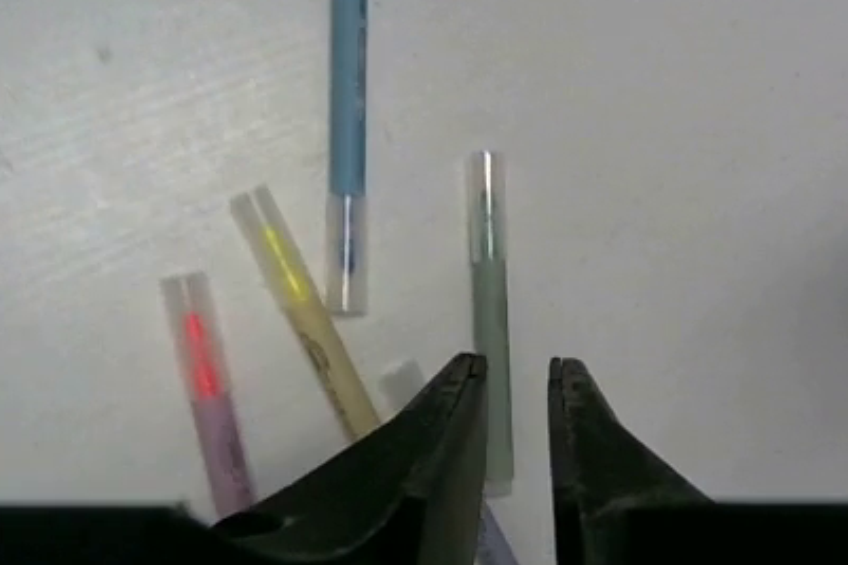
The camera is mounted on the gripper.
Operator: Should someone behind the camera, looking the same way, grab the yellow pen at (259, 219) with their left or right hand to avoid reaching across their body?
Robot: Left.
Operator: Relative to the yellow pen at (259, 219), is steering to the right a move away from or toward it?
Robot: Away from.
